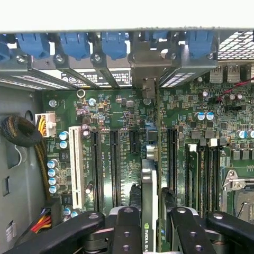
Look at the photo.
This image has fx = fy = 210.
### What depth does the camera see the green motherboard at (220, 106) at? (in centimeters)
21.9 centimeters.

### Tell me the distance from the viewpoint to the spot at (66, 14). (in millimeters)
Maybe 73 millimeters.

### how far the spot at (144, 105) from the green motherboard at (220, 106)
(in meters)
Somewhere around 0.082 meters.

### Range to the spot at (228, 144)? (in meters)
0.222 meters or so.

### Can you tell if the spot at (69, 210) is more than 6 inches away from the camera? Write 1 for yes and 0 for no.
1

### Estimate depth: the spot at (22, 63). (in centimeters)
It's roughly 11.4 centimeters from the lens.

